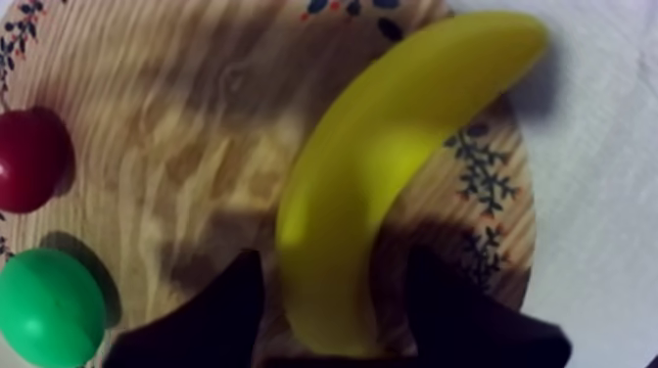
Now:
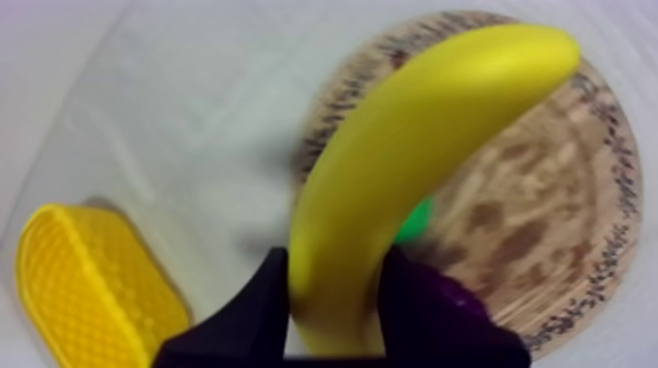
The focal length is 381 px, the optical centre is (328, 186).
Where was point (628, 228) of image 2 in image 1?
[508, 224]
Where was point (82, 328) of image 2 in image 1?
out of view
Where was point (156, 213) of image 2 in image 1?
out of view
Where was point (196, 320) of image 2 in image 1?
out of view
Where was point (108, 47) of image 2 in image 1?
out of view
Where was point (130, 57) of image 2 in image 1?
out of view
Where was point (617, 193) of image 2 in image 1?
[458, 161]
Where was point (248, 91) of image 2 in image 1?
out of view
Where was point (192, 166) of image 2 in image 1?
out of view
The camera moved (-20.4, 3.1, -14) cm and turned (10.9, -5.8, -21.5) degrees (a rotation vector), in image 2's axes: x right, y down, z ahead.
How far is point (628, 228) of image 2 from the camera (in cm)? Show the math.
Same point in image 1: (508, 224)
Lens distortion: too large to triangulate
Estimated depth ≈ 26.7 cm
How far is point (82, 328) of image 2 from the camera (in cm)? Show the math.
Same point in image 1: out of view, so can't triangulate
Estimated depth ≈ 40.4 cm
